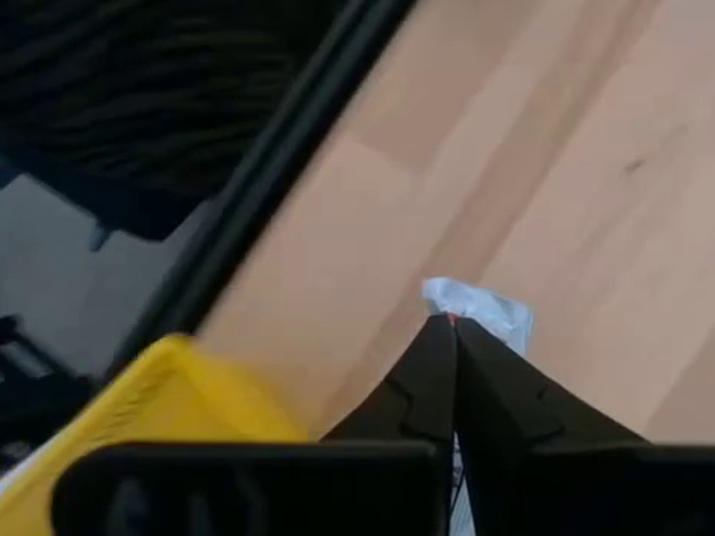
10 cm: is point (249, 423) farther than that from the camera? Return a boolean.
True

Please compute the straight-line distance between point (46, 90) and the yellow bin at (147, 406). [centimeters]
40.0 cm

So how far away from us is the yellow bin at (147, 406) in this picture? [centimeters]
20.6 cm

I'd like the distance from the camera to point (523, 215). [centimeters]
21.3 cm

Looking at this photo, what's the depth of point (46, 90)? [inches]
18.7 in

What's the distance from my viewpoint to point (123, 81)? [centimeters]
46.5 cm

